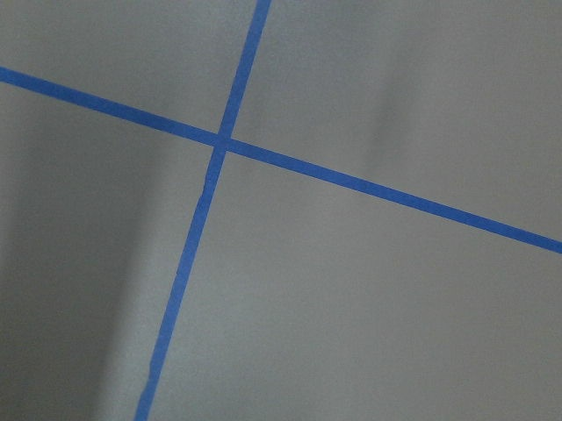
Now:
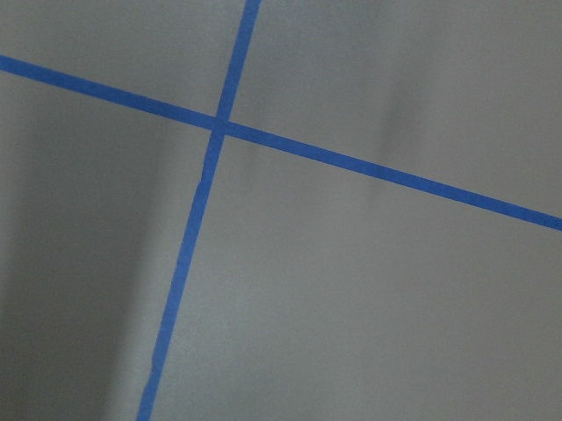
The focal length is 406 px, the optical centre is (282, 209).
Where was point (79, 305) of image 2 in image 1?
[79, 313]
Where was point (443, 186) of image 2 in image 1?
[428, 203]
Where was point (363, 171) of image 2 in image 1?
[356, 188]
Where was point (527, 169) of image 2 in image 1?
[505, 189]
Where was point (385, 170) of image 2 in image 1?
[376, 188]
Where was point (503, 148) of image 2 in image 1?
[483, 170]
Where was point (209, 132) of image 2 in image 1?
[211, 148]
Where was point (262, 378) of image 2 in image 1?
[256, 385]
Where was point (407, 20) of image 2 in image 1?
[398, 49]
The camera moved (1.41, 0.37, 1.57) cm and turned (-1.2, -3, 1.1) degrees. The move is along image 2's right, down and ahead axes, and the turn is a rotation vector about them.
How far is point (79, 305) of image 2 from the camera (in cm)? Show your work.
Same point in image 1: (79, 313)
Lens distortion: small
Corrected for the turn = (79, 313) rotated by (1.2, 3, -1.1) degrees = (108, 305)
Disparity in x = 108 - 79 = 29 px
Pixels from centre = 108 - 282 = -174 px
Depth = (focal length * move right - pixels from centre * move ahead) / disparity = (406 * 1.41 - (-174) * 1.57) / 29 = (572.46 - (-273.18)) / 29 = 845.64 / 29 = 29.2 cm
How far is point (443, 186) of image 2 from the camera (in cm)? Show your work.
Same point in image 1: (428, 203)
Lens distortion: small
Corrected for the turn = (428, 203) rotated by (1.2, 3, -1.1) degrees = (452, 191)
Disparity in x = 452 - 443 = 9 px, too small to triangulate
Estimated depth ≈ 32.0 cm
